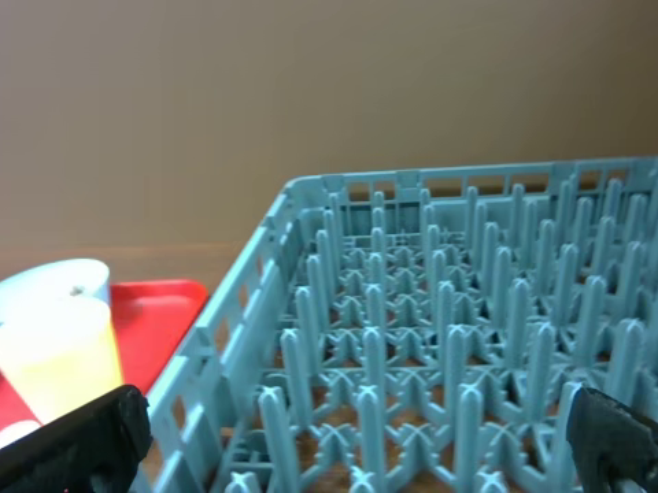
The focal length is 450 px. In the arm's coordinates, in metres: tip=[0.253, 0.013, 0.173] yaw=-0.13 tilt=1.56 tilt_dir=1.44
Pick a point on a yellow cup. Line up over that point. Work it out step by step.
Yellow cup: pixel (52, 349)
Where the gripper would land: below the image
Gap right in the image ≈ -0.234 m
Gap up in the image ≈ 0.186 m
Image right, in the arm's axes = (cos(yaw), sin(yaw)) = (cos(-0.13), sin(-0.13)) = (0.992, -0.130)
Image up, in the arm's axes = (-sin(yaw), cos(yaw)) = (0.130, 0.992)
Move = gap right × image right + gap up × image up = -0.234 × (0.992, -0.130) + 0.186 × (0.130, 0.992) = (-0.208, 0.215) m
Target = tip + move = (0.253, 0.013) + (-0.208, 0.215) = (0.045, 0.228) m
Distance to move = √((-0.208)² + 0.215²) = 0.299 m
Already lined up (within 0.02 m)? 0.299 ≥ 0.02, so no
